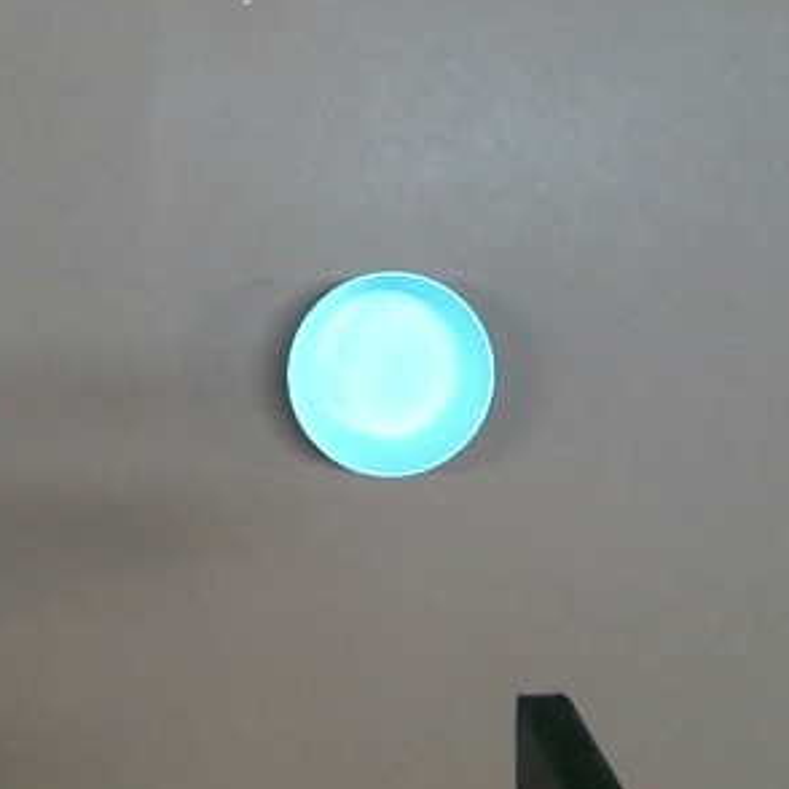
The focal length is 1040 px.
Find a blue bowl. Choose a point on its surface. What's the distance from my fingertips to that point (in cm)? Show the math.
Where the fingertips would meet: at (212, 715), depth ≈ 16.4 cm
Blue bowl: at (390, 371), depth ≈ 64.1 cm
Forward = object depth - fingertip depth = 64.1 - 16.4 = 47.7 cm
Right of the fingertips ≈ 7.8 cm
Down from the fingertips ≈ -3.8 cm
Straight-line distance = sqrt(forward^2 + right^2 + down^2) = sqrt(47.7^2 + 7.8^2 + (-3.8)^2) = 48.5 cm
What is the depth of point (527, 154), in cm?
63.7
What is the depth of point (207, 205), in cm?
64.0
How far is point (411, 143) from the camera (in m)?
0.637
